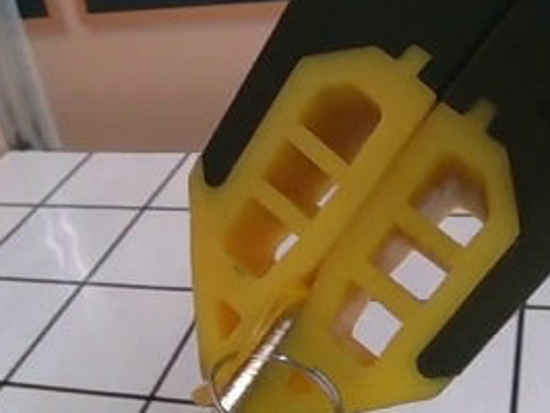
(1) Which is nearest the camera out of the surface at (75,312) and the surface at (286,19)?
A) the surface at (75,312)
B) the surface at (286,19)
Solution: B
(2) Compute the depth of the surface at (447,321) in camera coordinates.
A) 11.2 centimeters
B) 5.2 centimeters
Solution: A
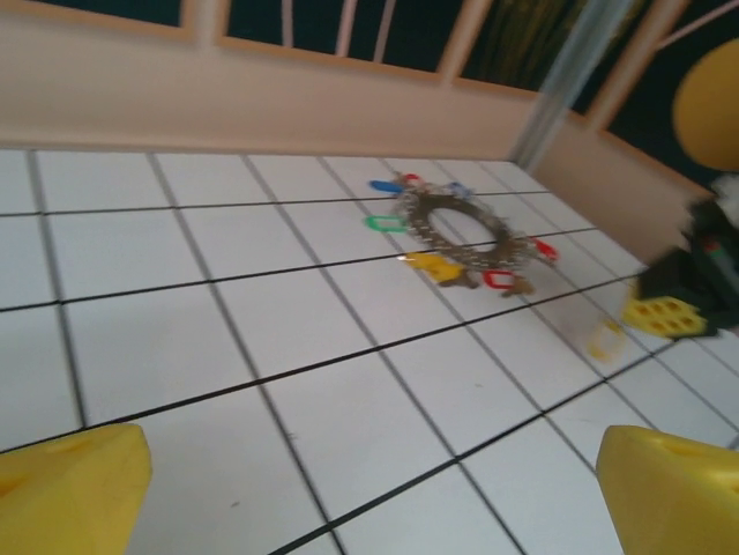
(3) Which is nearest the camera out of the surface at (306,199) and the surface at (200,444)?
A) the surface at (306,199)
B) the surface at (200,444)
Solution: B
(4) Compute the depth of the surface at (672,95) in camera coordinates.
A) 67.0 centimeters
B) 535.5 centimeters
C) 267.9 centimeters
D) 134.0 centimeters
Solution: A
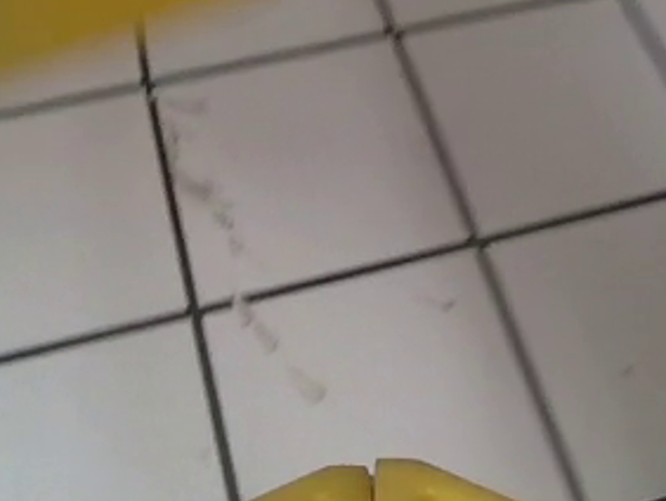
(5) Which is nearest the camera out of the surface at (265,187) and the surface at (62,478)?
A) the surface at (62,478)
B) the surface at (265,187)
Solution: A
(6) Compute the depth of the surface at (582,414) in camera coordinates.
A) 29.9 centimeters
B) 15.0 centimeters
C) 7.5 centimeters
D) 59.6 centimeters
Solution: A
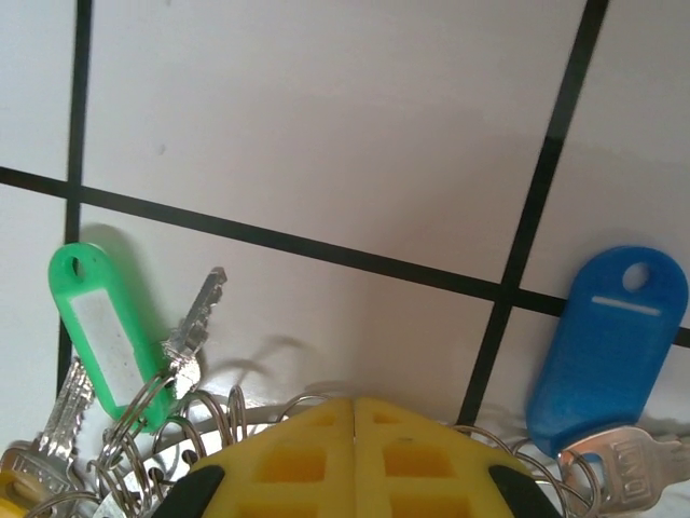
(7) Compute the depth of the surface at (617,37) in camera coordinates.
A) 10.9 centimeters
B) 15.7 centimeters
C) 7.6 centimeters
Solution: C
